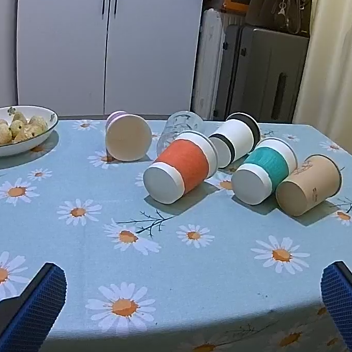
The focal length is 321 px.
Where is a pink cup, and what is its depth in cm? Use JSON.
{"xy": [128, 135], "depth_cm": 48.8}
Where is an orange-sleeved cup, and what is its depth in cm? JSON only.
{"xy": [181, 173], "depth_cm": 39.5}
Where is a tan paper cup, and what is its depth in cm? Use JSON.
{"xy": [308, 184], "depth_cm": 40.3}
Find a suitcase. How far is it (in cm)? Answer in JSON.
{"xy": [262, 80], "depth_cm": 134.8}
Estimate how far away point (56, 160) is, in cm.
47.9
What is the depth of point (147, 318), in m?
0.25
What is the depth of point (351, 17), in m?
1.12
